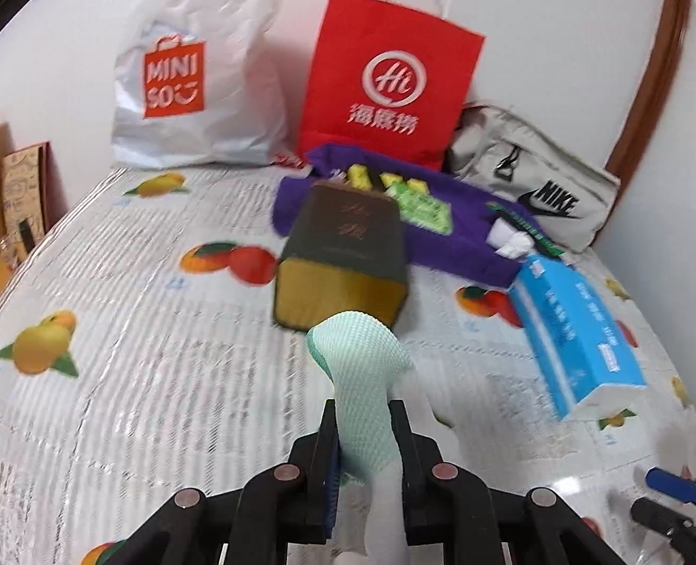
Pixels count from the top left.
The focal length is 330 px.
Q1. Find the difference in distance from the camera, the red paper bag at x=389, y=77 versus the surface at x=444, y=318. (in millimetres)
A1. 120

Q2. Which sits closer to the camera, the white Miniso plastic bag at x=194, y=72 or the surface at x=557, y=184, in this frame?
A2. white Miniso plastic bag at x=194, y=72

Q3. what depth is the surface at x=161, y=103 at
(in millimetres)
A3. 297

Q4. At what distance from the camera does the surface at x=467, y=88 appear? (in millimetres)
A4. 398

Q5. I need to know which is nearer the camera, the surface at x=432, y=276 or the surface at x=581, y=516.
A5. surface at x=581, y=516

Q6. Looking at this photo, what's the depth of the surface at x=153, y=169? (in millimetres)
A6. 368

